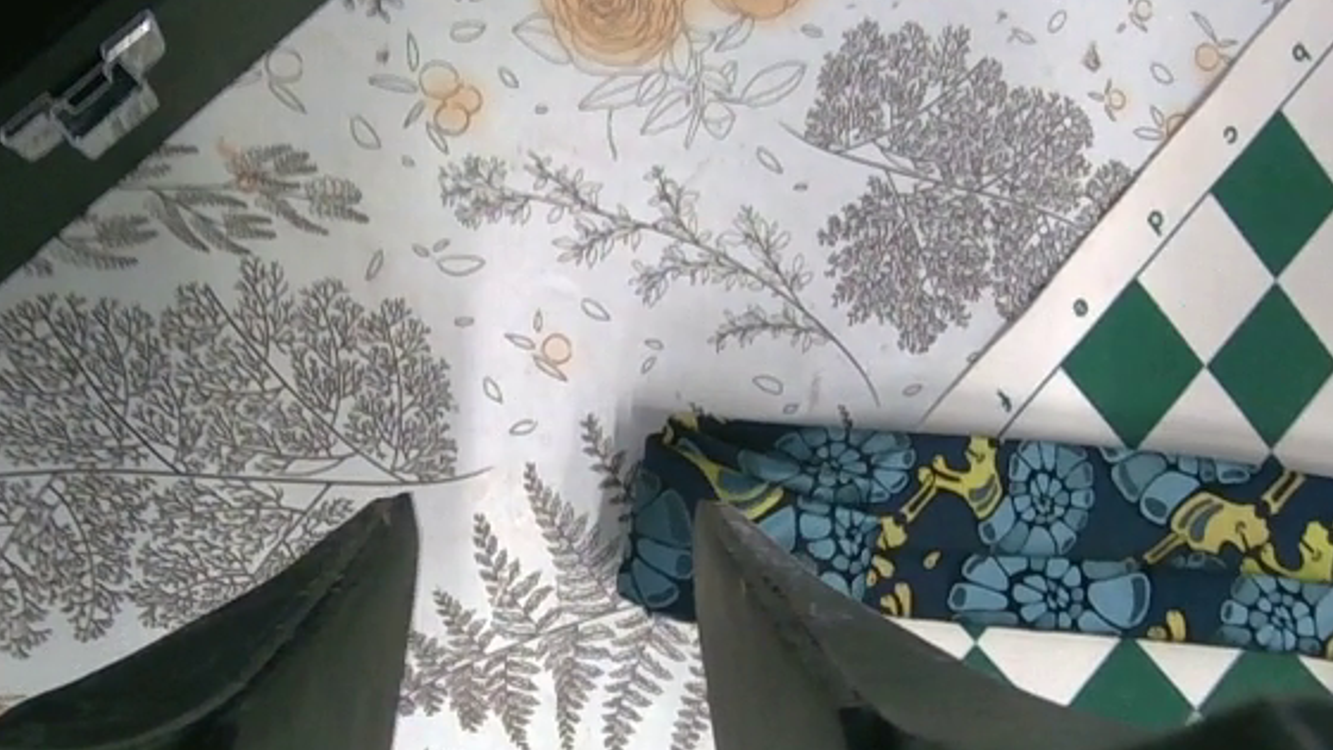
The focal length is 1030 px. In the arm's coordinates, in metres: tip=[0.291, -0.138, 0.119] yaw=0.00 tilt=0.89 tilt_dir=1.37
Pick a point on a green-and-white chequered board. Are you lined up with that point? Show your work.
Green-and-white chequered board: at (1303, 310)
Where the gripper would land, going straight down: (446, 467)
Gap right in the image ≈ 0.266 m
Gap up in the image ≈ 0.044 m
Image right, in the arm's axes = (cos(yaw), sin(yaw)) = (cos(0.00), sin(0.00)) = (1.000, 0.000)
Image up, in the arm's axes = (-sin(yaw), cos(yaw)) = (0.000, 1.000)
Move = gap right * image right + gap up * image up = 0.266 * (1.000, 0.000) + 0.044 * (0.000, 1.000) = (0.266, 0.044) m
Goal = tip + move = (0.291, -0.138) + (0.266, 0.044) = (0.557, -0.094) m
Distance to move = sqrt(0.266^2 + 0.044^2) = 0.270 m
Lined up (within 0.02 m)? 0.270 >= 0.02, so no
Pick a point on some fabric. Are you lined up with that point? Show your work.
Fabric: at (981, 532)
Where the gripper would land, going straight down: (446, 467)
Gap right in the image ≈ 0.143 m
Gap up in the image ≈ -0.019 m
Image right, in the arm's axes = (cos(yaw), sin(yaw)) = (cos(0.00), sin(0.00)) = (1.000, 0.000)
Image up, in the arm's axes = (-sin(yaw), cos(yaw)) = (0.000, 1.000)
Move = gap right * image right + gap up * image up = 0.143 * (1.000, 0.000) + (-0.019) * (0.000, 1.000) = (0.143, -0.019) m
Goal = tip + move = (0.291, -0.138) + (0.143, -0.019) = (0.434, -0.157) m
Distance to move = sqrt(0.143^2 + (-0.019)^2) = 0.144 m
Lined up (within 0.02 m)? 0.144 >= 0.02, so no
